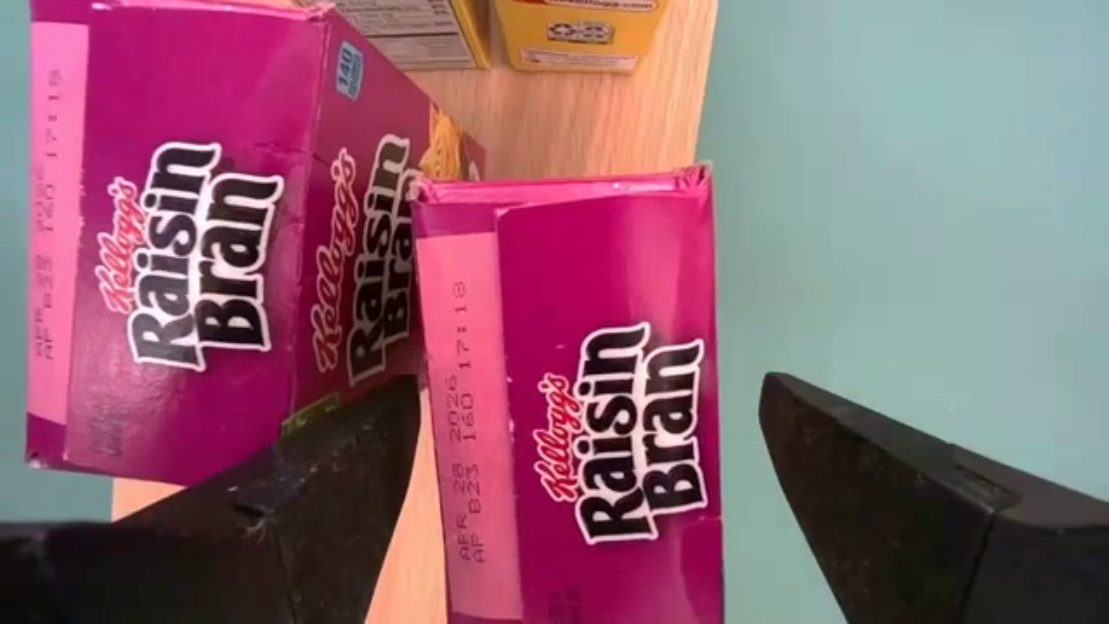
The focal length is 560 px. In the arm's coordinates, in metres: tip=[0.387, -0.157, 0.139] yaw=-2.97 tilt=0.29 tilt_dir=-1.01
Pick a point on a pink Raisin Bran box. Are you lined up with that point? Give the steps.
Pink Raisin Bran box: pixel (567, 283)
Spot straight below the gripper: (608, 409)
Error right in the picture: about -0.006 m
Error up in the picture: about 0.025 m
Picture right, in the arm's axes = (cos(yaw), sin(yaw)) = (cos(-2.97), sin(-2.97)) = (-0.985, -0.171)
Picture up, in the arm's axes = (-sin(yaw), cos(yaw)) = (0.171, -0.985)
Move = error right * picture right + error up * picture up = -0.006 * (-0.985, -0.171) + 0.025 * (0.171, -0.985) = (0.010, -0.024) m
Goal = tip + move = (0.387, -0.157) + (0.010, -0.024) = (0.397, -0.181) m
Length of the move = sqrt(0.010^2 + (-0.024)^2) = 0.026 m
Lined up (within 0.02 m)? 0.026 >= 0.02, so no
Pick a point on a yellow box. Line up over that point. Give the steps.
Yellow box: pixel (567, 35)
Spot straight below the gripper: (608, 409)
Error right in the picture: about -0.013 m
Error up in the picture: about 0.090 m
Picture right, in the arm's axes = (cos(yaw), sin(yaw)) = (cos(-2.97), sin(-2.97)) = (-0.985, -0.171)
Picture up, in the arm's axes = (-sin(yaw), cos(yaw)) = (0.171, -0.985)
Move = error right * picture right + error up * picture up = -0.013 * (-0.985, -0.171) + 0.090 * (0.171, -0.985) = (0.028, -0.086) m
Goal = tip + move = (0.387, -0.157) + (0.028, -0.086) = (0.415, -0.243) m
Length of the move = sqrt(0.028^2 + (-0.086)^2) = 0.090 m
Lined up before the move (within 0.02 m)? 0.090 >= 0.02, so no
